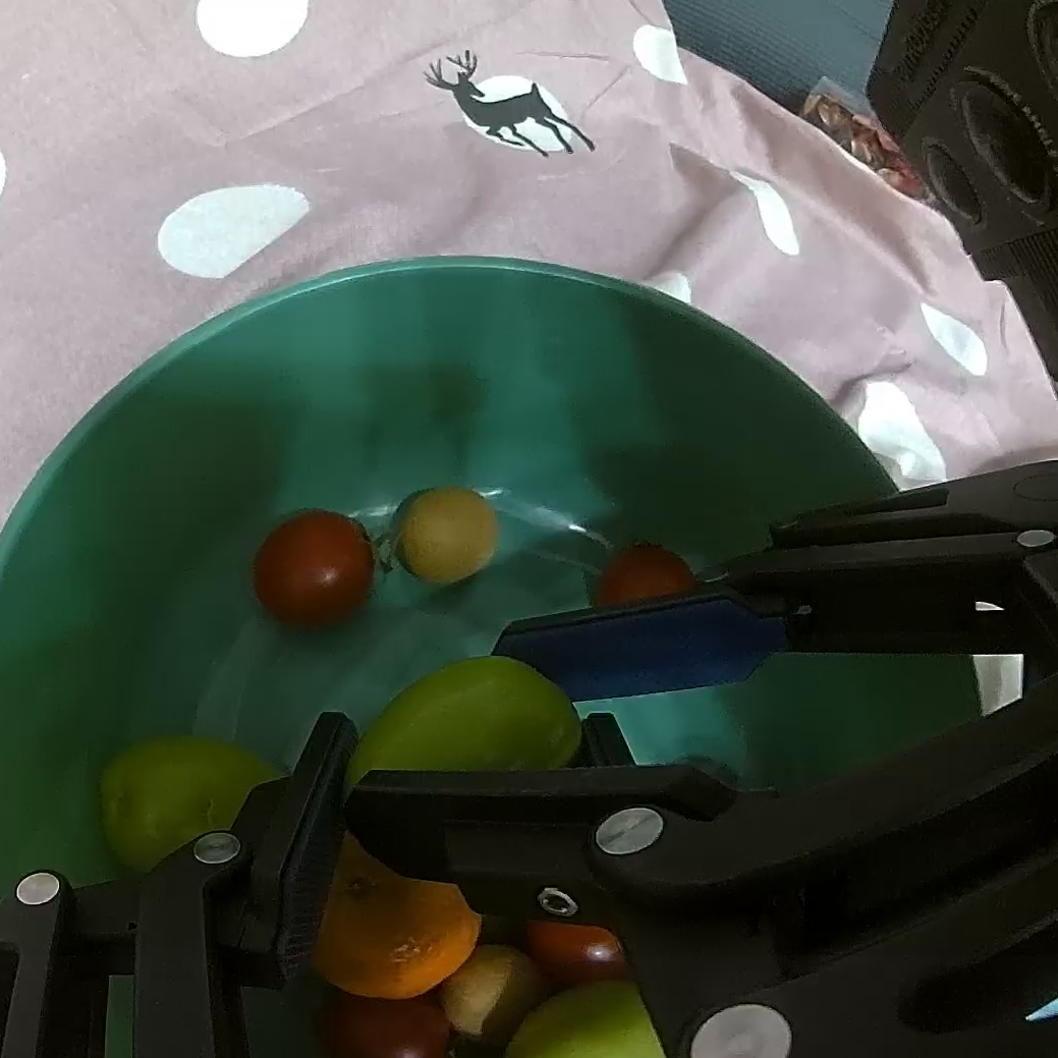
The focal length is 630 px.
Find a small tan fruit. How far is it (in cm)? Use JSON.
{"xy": [489, 995], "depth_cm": 11.6}
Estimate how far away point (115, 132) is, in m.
0.24
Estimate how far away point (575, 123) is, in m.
0.31
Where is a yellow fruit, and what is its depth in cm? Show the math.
Location: (450, 526)
Endpoints: (398, 535), (497, 535)
Size in the image = 497 - 398 = 99 px
Actual size ≈ 2.6 cm
Distance from the camera = focal length · actual size / size in the image = 630 · 2.6 / 99 = 16.5 cm
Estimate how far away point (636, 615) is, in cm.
11.1
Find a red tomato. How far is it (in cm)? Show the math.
Location: (314, 563)
Endpoints: (254, 569), (374, 569)
Size in the image = 374 - 254 = 120 px
Actual size ≈ 3.1 cm
Distance from the camera = focal length · actual size / size in the image = 630 · 3.1 / 120 = 16.3 cm
